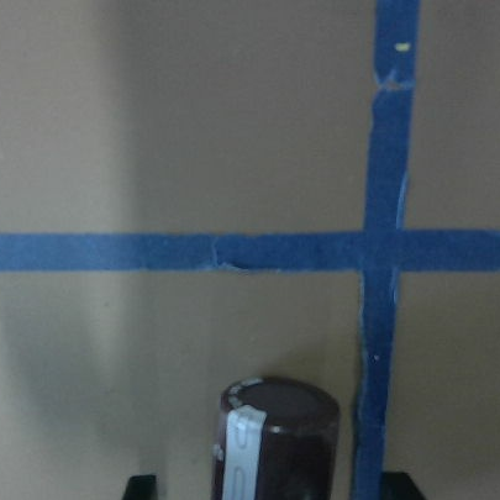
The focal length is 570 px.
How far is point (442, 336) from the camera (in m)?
0.152
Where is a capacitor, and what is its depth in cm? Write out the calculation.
Location: (274, 450)
Edge pixels: (212, 482), (330, 491)
Apparent size = sqrt((330 - 212)^2 + (491 - 482)^2) = 118 px
Actual size ≈ 2.9 cm
Distance = focal length * actual size / apparent size = 570 * 2.9 / 118 = 14.0 cm
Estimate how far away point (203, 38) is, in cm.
13.3
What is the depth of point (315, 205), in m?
0.143
